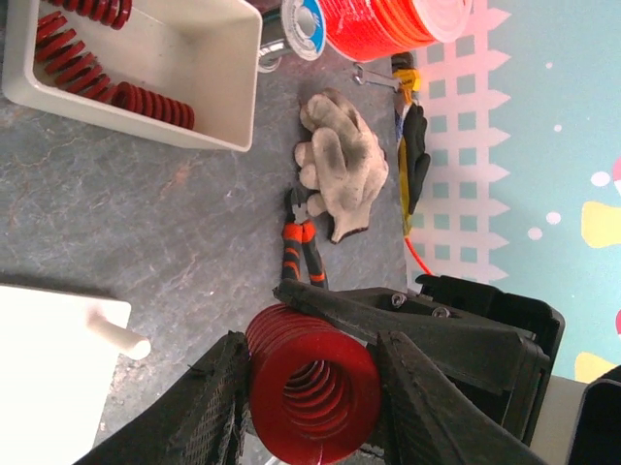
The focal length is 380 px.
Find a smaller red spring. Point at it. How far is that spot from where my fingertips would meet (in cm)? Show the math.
Where the fingertips would meet: at (318, 369), depth ≈ 9.5 cm
Smaller red spring: at (134, 99), depth ≈ 25.6 cm
Ahead = object depth - fingertip depth = 25.6 - 9.5 = 16.1 cm
Right of the fingertips ≈ -12.5 cm
Down from the fingertips ≈ -12.7 cm
Straight-line distance = √(ahead² + right² + down²) = √(16.1² + (-12.5)² + (-12.7)²) = 24.0 cm
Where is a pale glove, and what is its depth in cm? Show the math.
Location: (343, 165)
Opposite edges: (323, 92), (358, 230)
Size in the image = √((358 - 323)² + (230 - 92)²) = 142 px
Real size ≈ 17.8 cm
Distance = focal length · real size / size in the image = 380 · 17.8 / 142 = 47.6 cm
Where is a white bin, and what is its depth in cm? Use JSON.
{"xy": [188, 50], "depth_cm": 31.7}
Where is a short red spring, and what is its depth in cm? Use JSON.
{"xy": [76, 72], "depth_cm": 23.3}
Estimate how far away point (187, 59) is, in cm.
31.7
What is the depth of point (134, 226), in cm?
29.0
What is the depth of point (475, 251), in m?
0.705
